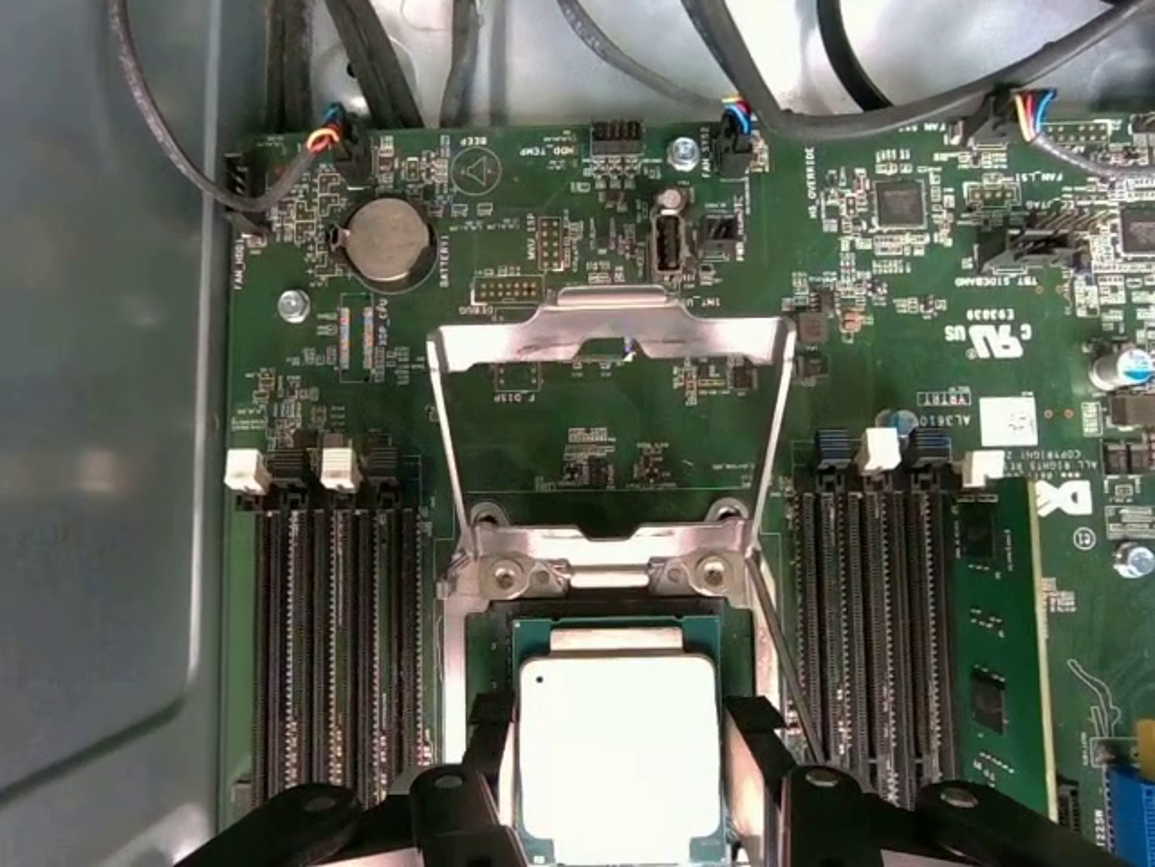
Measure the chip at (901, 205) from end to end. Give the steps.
Actual size ≈ 1.2 cm
Endpoints: (876, 205), (924, 205)
Size in the image = 924 − 876 = 48 px
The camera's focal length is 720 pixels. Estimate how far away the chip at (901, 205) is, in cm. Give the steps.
Distance = focal length × actual size ÷ size in the image = 720 × 1.2 ÷ 48 = 18.0 cm
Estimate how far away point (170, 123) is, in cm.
15.4
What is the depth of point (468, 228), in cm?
17.3
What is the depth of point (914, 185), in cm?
17.0
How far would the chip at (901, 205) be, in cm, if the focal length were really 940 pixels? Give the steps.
Distance = focal length × actual size ÷ size in the image = 940 × 1.2 ÷ 48 = 23.5 cm
